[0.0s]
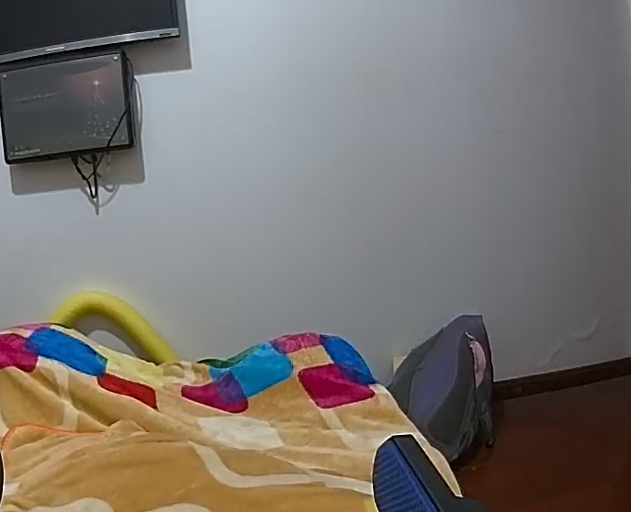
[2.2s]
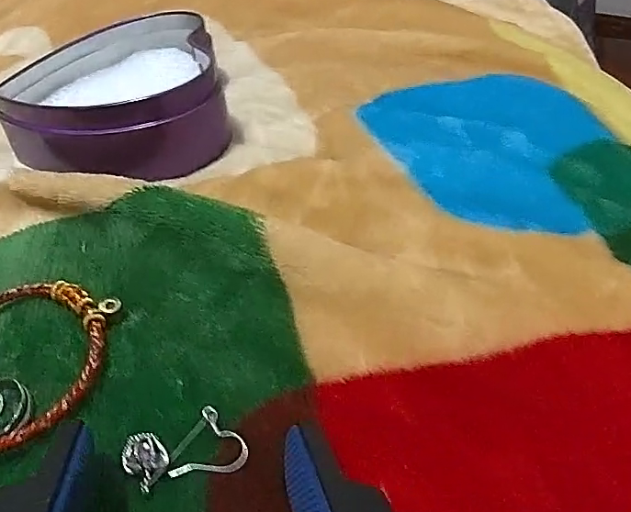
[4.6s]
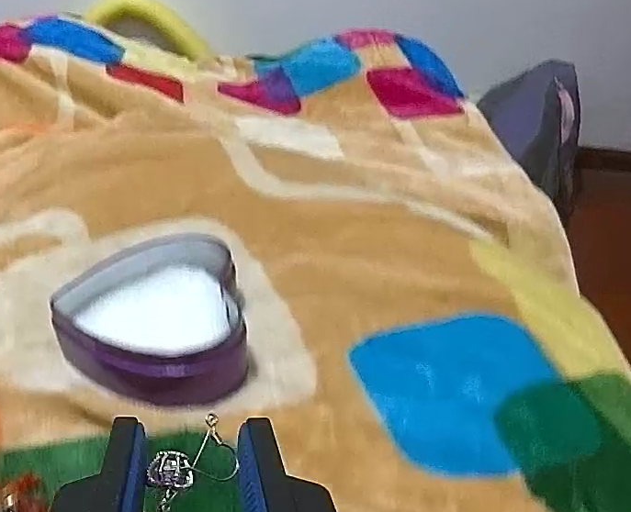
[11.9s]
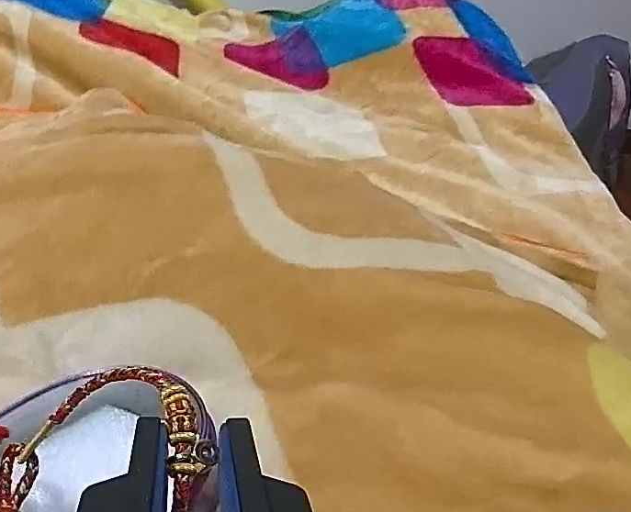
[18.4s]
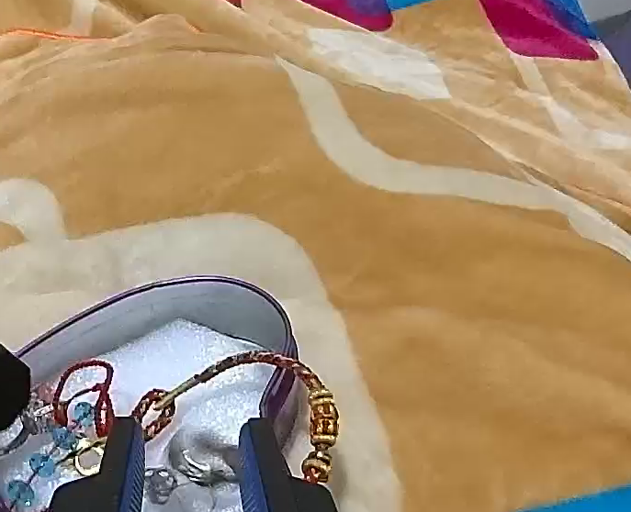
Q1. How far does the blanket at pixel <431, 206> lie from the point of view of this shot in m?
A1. approximately 0.23 m

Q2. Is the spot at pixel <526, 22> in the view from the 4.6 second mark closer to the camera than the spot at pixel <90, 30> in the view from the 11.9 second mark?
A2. nope

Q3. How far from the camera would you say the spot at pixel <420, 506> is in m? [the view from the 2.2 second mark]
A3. approximately 0.11 m

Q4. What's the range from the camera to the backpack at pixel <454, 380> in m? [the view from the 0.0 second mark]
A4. approximately 1.59 m

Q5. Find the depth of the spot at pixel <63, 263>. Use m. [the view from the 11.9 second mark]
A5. approximately 0.22 m

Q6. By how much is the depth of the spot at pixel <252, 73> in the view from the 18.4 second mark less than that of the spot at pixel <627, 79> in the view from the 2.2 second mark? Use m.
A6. 1.11 m

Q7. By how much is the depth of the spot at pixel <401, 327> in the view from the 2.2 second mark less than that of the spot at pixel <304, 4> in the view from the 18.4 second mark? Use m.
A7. 0.41 m

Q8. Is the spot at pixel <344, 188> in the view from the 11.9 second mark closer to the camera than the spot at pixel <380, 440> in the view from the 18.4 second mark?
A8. nope

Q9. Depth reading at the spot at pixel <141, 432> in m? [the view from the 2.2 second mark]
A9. approximately 0.12 m

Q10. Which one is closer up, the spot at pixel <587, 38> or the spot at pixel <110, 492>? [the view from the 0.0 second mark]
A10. the spot at pixel <110, 492>

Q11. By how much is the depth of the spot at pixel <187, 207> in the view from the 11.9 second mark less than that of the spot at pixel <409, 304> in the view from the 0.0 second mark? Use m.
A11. 1.60 m

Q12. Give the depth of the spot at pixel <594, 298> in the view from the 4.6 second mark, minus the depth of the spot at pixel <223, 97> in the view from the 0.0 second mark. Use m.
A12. -0.39 m

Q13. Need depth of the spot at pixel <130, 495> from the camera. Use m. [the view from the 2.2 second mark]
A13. approximately 0.11 m

